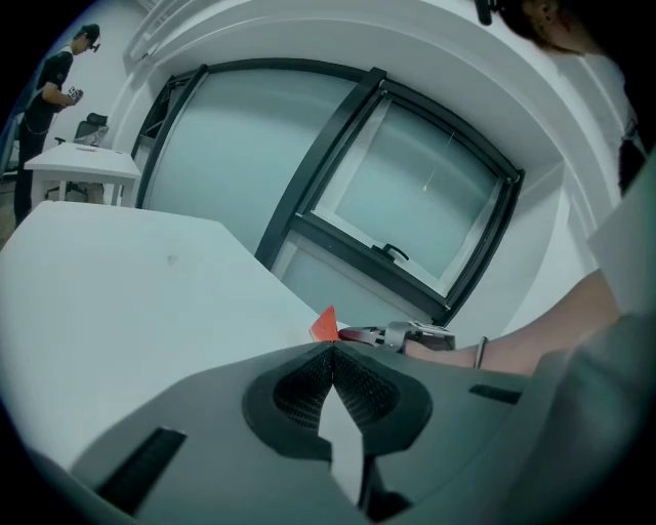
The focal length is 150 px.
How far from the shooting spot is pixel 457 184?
551mm

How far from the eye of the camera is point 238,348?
181mm

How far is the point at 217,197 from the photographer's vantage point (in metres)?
0.761

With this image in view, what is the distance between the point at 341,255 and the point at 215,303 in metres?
0.506

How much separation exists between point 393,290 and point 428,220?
0.356 metres

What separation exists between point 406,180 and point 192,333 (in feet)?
2.718

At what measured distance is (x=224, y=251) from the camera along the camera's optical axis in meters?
0.374

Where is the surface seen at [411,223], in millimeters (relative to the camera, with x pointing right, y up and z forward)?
(367, 179, 631)

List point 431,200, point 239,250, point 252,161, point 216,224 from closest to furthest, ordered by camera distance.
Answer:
point 239,250 → point 216,224 → point 431,200 → point 252,161

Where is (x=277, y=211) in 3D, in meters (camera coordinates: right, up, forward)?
(-0.223, 0.222, 0.628)

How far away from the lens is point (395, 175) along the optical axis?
605 mm

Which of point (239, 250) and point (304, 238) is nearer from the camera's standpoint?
point (239, 250)

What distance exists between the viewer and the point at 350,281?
0.730 meters

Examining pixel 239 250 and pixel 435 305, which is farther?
pixel 435 305

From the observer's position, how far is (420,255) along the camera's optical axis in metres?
0.648

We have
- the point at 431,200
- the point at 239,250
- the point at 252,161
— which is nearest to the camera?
the point at 239,250

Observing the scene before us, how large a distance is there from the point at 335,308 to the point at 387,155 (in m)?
0.776

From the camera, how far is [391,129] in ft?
1.836

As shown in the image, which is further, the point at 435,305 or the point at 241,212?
the point at 241,212

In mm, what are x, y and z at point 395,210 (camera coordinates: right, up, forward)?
(292, 233, 635)

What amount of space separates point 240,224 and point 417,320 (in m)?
1.069

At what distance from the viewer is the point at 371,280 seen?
0.703 metres

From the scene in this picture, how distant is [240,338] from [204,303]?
0.086m
